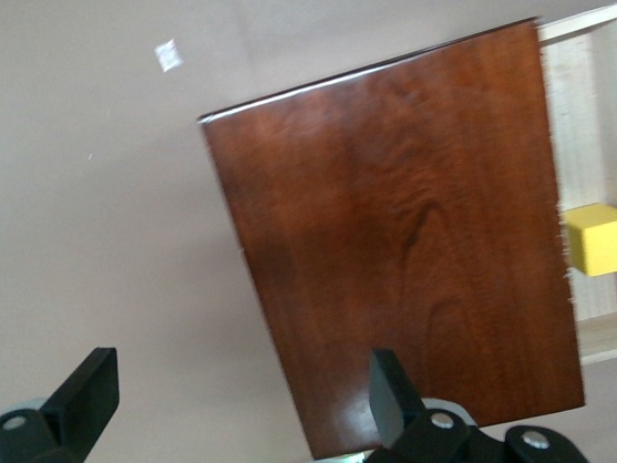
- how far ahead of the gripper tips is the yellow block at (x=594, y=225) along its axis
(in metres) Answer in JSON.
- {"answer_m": 0.224}
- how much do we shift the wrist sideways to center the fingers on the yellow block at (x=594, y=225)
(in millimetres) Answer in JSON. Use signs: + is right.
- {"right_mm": 302}
